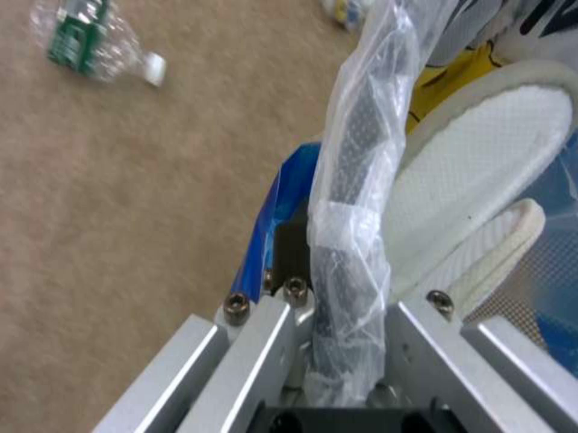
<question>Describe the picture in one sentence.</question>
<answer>A metal gripper holds a clear, crinkled plastic wrapper above a brown floor, with a plastic bottle at the upper left and white slipper-like items and blue packaging nearby.</answer>
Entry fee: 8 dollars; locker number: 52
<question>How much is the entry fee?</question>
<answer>8 dollars</answer>
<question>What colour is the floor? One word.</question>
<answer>Brown</answer>
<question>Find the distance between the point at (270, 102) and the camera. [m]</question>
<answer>0.462</answer>
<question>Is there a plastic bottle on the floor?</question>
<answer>Yes, a clear plastic bottle is lying on the floor.</answer>
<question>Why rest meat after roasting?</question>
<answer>Resting lets the juices settle back through the meat, so less runs out when it is cut.</answer>
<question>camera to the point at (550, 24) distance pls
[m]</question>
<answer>0.138</answer>
